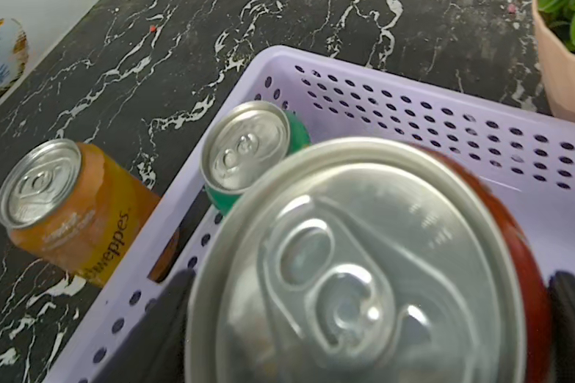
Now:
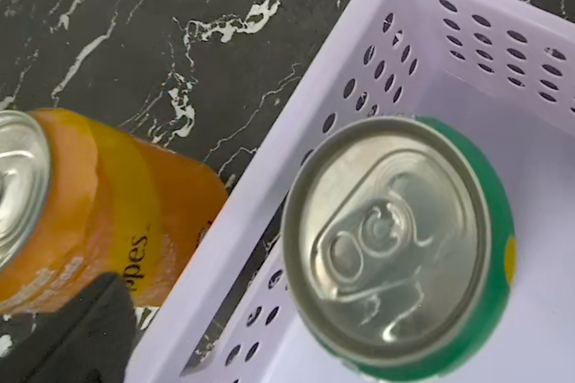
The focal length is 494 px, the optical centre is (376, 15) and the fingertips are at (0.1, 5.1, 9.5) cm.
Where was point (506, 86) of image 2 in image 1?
[346, 121]
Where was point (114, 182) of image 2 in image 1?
[112, 183]
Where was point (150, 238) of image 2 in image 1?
[130, 217]
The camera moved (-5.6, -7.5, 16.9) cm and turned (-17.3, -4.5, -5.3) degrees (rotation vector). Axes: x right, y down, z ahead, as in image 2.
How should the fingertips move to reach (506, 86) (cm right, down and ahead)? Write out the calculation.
Match in image 1: (346, 121)
Lens distortion: small
With the camera's turn undone = (346, 121) rotated by (17.3, 4.5, 5.3) degrees = (383, -31)
Parallax in x = 383 − 506 = -123 px
Pixels from centre = 383 − 376 = 7 px
Depth = (focal length × move right − pixels from centre × move ahead) / parallax = (494 × (-5.6) − 7 × 16.9) / (-123) = (-2766.4 − 118.3) / (-123) = -2884.7 / (-123) = 23.5 cm
Right of the camera ≈ 6.2 cm
Down from the camera ≈ 3.1 cm
From the fingertips = (right, down, depth) − fingertips = (6.2, 3.1, 23.5) − (0.1, 5.1, 9.5) = (6.1, -2.0, 14.0) cm
Would the fingertips close on that exact spot? no
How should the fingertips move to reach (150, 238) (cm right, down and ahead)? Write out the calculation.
Match in image 1: (130, 217)
Lens distortion: small
With the camera's turn undone = (130, 217) rotated by (17.3, 4.5, 5.3) degrees = (181, 35)
Parallax in y = 35 − 238 = -203 px
Pixels from centre = 35 − 15 = 20 px
Depth = (focal length × move down − pixels from centre × move ahead) / parallax = (494 × (-7.5) − 20 × 16.9) / (-203) = (-3705 − 338) / (-203) = -4043 / (-203) = 19.9 cm
Right of the camera ≈ -9.1 cm
Down from the camera ≈ 8.3 cm
From the fingertips = (right, down, depth) − fingertips = (-9.1, 8.3, 19.9) − (0.1, 5.1, 9.5) = (-9.2, 3.2, 10.4) cm
Would the fingertips close on that exact spot? no
